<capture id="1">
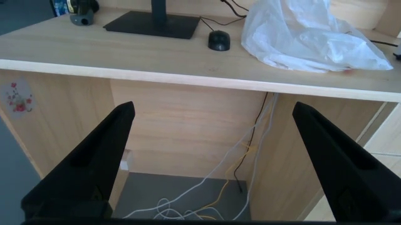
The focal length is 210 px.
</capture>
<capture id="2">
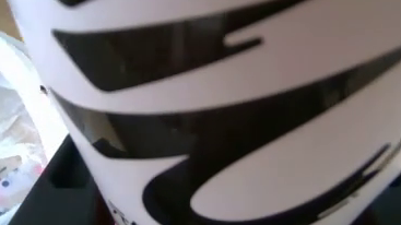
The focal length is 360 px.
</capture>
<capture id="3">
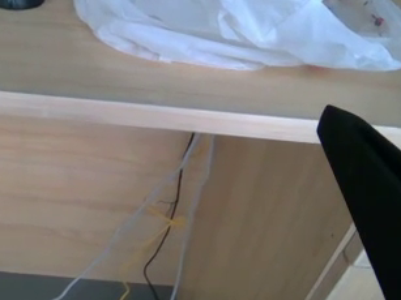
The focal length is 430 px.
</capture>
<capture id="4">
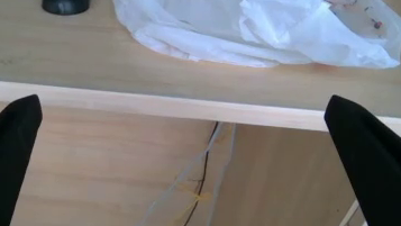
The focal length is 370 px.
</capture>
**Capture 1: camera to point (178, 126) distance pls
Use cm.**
97.4 centimetres.

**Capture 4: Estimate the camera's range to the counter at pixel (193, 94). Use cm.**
26.9 centimetres.

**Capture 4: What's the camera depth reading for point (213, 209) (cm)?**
96.3 centimetres.

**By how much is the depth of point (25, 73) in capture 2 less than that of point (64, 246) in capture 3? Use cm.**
70.5 centimetres.

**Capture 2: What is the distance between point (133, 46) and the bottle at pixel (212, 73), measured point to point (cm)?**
1.1 centimetres.

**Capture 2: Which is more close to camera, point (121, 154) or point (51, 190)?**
Point (121, 154).

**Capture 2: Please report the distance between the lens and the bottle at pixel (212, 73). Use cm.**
4.5 centimetres.

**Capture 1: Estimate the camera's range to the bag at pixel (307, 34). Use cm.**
33.7 centimetres.

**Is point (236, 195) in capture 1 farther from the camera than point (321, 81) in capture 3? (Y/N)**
Y.

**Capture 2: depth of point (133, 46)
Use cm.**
4.5 centimetres.

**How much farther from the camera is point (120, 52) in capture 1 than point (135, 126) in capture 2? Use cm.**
34.4 centimetres.

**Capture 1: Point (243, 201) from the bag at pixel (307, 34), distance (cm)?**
94.7 centimetres.

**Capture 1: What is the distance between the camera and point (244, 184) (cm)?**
113.1 centimetres.

